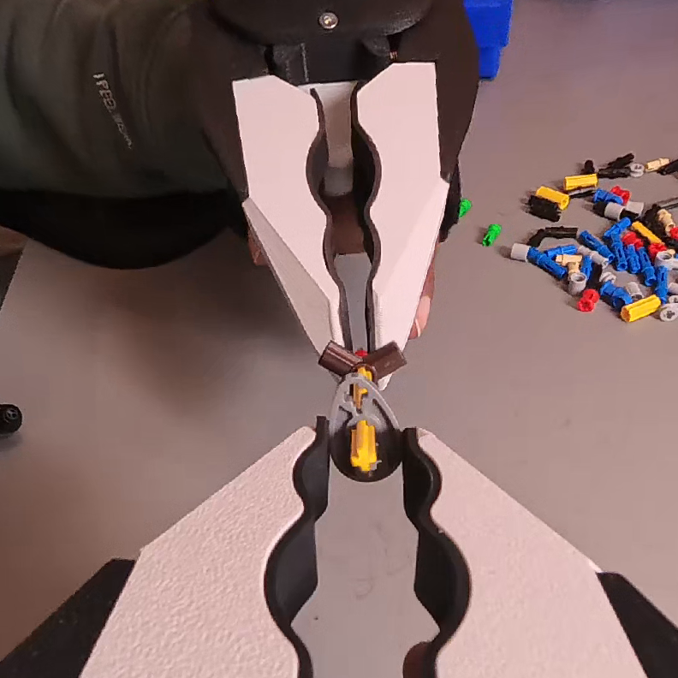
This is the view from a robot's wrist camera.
Input: Which one's nearer, the surface at (594, 466) or the surface at (151, 108)?
Output: surface at (594, 466)
Input: How much more distant from the viewpoint is the surface at (425, 443) than the surface at (452, 614) (cm)? Just the number.
Output: 3.3
Input: Quick one: depth of the surface at (525, 406) (cm)? Just the number.
Output: 28.2
Input: distance camera the surface at (81, 59)
Report lengths in cm. Just the number.
Output: 38.0
Input: Please report the distance between the lens and the surface at (629, 661). Report lengths in cm. Just the number.
Output: 7.2
Input: What's the as-the-crow-flies distance from the surface at (425, 443) to the surface at (629, 661) (cm)? Just the number.
Output: 5.7
